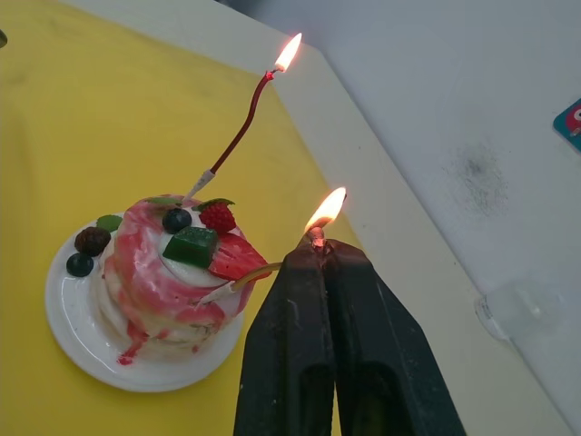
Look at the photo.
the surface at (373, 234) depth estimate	0.474 m
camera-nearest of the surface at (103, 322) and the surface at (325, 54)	the surface at (103, 322)
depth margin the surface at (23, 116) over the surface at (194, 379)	0.041 m
